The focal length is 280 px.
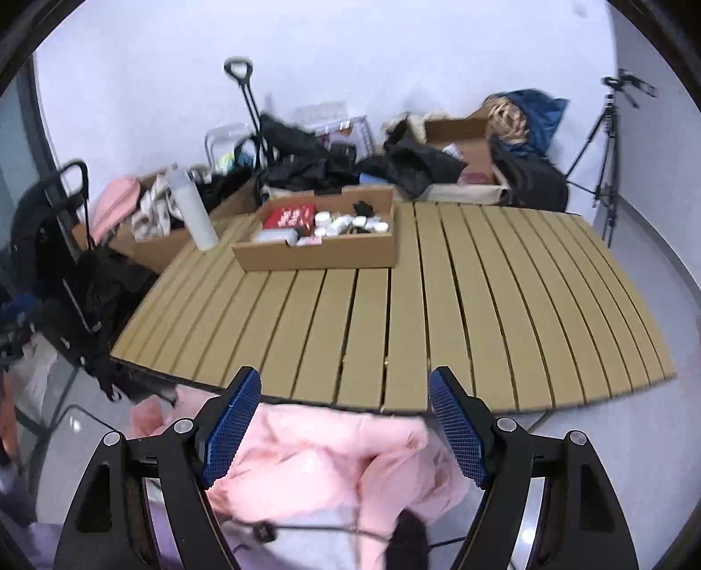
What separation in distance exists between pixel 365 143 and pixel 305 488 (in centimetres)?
110.6

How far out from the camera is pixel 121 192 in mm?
1028

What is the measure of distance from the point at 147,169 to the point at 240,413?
1.781 metres

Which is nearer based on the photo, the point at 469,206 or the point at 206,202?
the point at 469,206

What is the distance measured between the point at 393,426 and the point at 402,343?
124 millimetres

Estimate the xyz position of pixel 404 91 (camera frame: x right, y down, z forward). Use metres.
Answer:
(0.219, -0.780, 0.896)

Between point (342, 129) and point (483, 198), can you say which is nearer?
point (483, 198)

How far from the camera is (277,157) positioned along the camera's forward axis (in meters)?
0.938

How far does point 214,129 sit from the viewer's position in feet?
3.474

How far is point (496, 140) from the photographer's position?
81.8 cm

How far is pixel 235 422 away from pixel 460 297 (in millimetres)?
409

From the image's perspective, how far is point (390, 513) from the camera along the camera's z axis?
0.211 metres

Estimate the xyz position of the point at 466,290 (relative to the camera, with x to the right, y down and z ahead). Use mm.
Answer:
(194, 8, 433)

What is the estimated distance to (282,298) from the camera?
0.476 metres

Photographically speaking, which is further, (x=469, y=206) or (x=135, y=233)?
(x=135, y=233)

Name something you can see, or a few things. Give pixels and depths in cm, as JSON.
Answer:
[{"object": "pink garment", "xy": [328, 463], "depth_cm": 23.9}, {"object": "red packet", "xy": [291, 216], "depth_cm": 62.3}, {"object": "white bottle", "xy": [193, 208], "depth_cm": 57.2}, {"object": "cardboard box", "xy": [319, 257], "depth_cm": 49.5}]

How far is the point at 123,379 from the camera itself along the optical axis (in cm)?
64.2

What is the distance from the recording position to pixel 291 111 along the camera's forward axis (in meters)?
1.016
